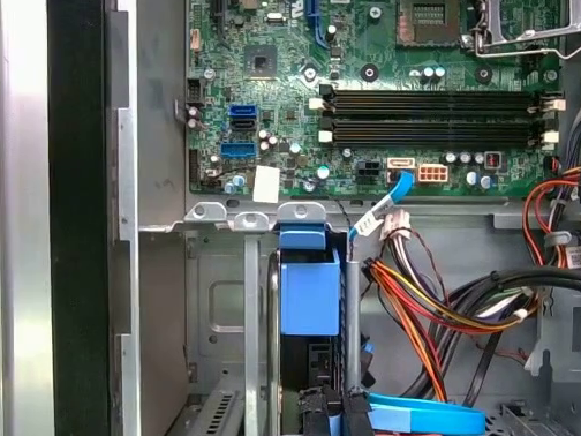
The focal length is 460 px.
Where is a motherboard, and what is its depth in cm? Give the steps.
Position in the image: (338, 76)
Edges: (188, 77), (559, 77)
Apparent size = 559 - 188 = 371 px
Real size ≈ 24.3 cm
Depth = focal length · real size / apparent size = 460 · 24.3 / 371 = 30.1 cm
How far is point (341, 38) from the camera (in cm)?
29.9
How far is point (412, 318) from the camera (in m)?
0.26
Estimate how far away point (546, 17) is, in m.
0.29
